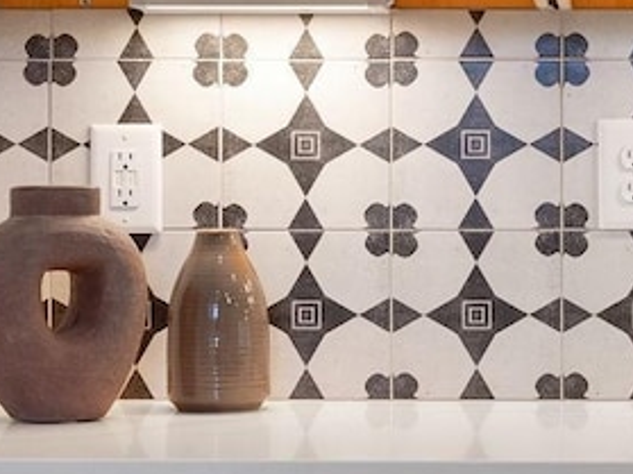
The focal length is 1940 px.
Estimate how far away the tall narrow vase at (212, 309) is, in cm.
227.7
